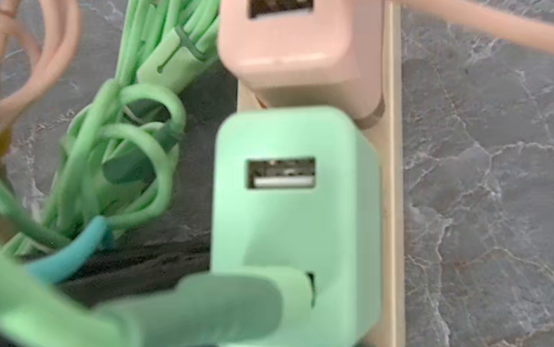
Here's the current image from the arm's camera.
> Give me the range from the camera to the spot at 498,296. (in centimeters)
The depth is 14 cm.
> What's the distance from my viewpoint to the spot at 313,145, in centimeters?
Estimated at 8 cm.
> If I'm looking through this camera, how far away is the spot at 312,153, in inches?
Close to 3 in.
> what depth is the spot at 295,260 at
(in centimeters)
Around 8 cm.
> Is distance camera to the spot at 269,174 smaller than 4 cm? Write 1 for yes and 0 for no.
0
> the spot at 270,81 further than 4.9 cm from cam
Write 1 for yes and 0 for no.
1
